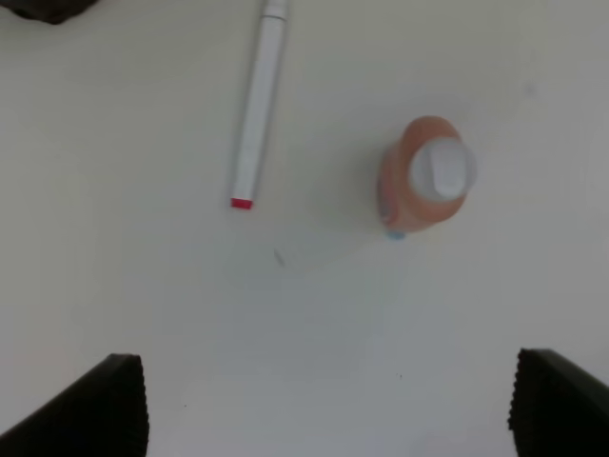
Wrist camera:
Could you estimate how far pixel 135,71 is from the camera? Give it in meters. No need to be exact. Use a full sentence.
The depth of pixel 135,71 is 0.36 meters.
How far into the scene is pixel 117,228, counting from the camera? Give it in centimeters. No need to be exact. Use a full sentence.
Measured from the camera, pixel 117,228 is 36 centimeters away.
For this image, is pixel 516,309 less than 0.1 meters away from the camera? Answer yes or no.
No.
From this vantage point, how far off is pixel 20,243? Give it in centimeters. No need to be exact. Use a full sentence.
Along the camera's viewing axis, pixel 20,243 is 36 centimeters out.
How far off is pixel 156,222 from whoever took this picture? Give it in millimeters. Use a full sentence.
From the lens, pixel 156,222 is about 355 millimeters away.
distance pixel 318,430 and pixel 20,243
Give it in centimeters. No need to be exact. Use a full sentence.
The Euclidean distance from pixel 318,430 to pixel 20,243 measures 21 centimeters.
